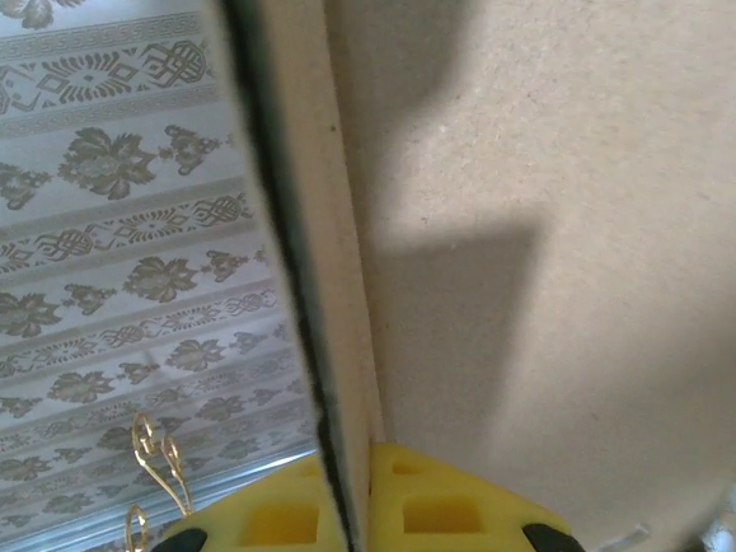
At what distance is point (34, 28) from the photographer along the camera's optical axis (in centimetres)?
31.3

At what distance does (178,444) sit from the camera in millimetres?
743

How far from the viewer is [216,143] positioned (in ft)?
1.36

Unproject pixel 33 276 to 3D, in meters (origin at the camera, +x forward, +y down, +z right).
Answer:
(0.444, 0.001, -0.307)

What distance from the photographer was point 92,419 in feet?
2.05

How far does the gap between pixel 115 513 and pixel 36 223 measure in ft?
2.00

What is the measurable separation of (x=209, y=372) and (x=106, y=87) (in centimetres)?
38.8

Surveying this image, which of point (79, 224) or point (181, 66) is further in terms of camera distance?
point (79, 224)

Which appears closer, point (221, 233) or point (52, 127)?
point (52, 127)

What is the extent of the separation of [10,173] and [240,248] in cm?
20.4

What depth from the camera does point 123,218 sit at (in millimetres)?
434

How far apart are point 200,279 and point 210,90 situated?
209 mm

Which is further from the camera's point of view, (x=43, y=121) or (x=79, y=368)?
(x=79, y=368)

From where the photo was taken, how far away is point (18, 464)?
2.090 ft

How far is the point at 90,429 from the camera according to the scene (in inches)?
25.15

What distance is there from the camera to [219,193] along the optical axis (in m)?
0.45

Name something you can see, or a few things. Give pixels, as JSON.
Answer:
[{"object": "upright cardboard panel", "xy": [543, 232]}]

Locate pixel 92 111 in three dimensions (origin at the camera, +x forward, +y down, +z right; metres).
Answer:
(0.360, -0.122, -0.204)
